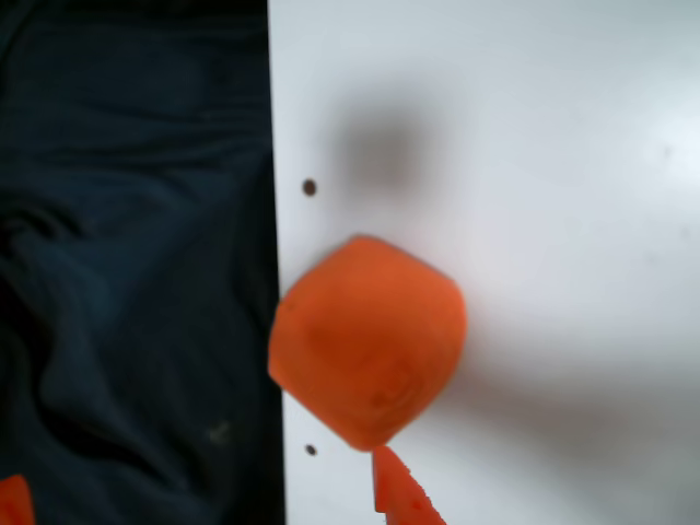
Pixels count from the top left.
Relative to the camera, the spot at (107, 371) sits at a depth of 11.2 inches.
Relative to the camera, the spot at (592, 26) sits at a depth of 4.7 inches.
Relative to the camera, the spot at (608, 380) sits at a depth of 6.1 inches.
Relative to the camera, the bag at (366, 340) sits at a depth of 5.4 inches.
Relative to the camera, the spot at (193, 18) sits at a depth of 8.4 inches.
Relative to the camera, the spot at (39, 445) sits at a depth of 12.1 inches.
